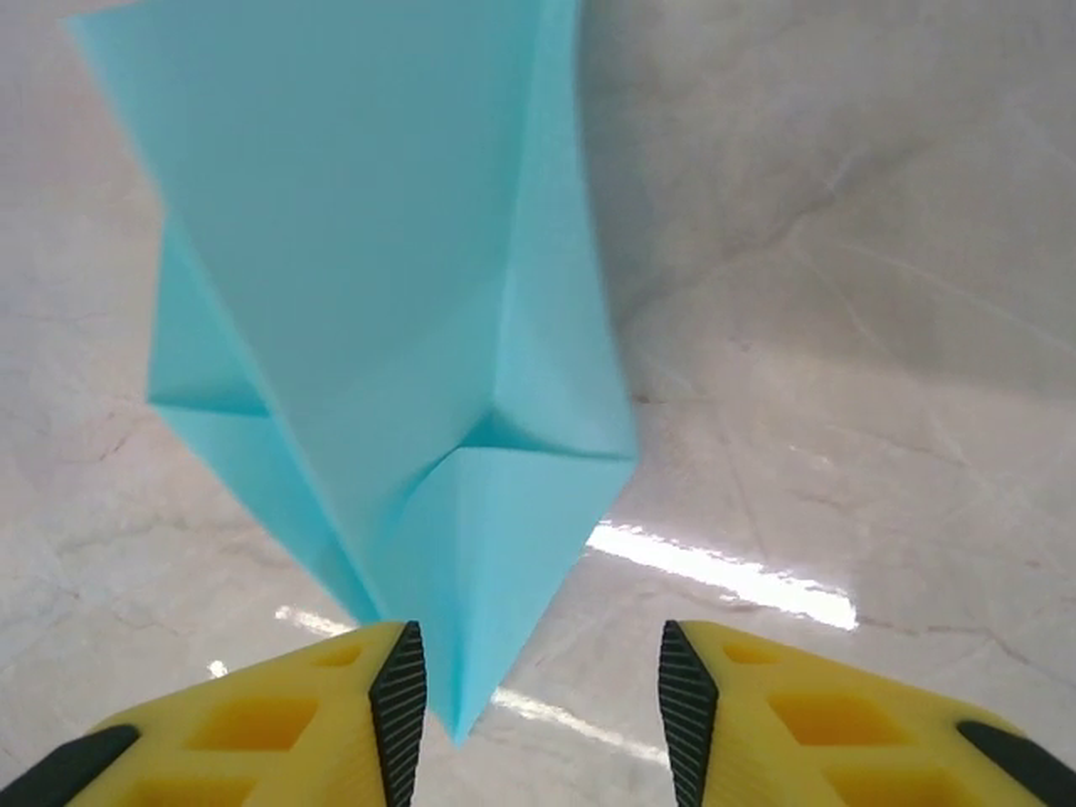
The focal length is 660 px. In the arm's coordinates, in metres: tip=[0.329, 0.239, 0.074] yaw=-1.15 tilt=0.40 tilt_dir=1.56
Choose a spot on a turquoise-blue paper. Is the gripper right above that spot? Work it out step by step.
Turquoise-blue paper: pixel (412, 407)
Going straight down, the gripper lands at: (640, 483)
Gap right in the image ≈ -0.050 m
Gap up in the image ≈ 0.017 m
Image right, in the arm's axes = (cos(yaw), sin(yaw)) = (cos(-1.15), sin(-1.15)) = (0.408, -0.913)
Image up, in the arm's axes = (-sin(yaw), cos(yaw)) = (0.913, 0.408)
Move = gap right * image right + gap up * image up = -0.050 * (0.408, -0.913) + 0.017 * (0.913, 0.408) = (-0.005, 0.053) m
Goal = tip + move = (0.329, 0.239) + (-0.005, 0.053) = (0.324, 0.292) m
Distance to move = sqrt((-0.005)^2 + 0.053^2) = 0.053 m
Lined up (within 0.02 m)? 0.053 >= 0.02, so no
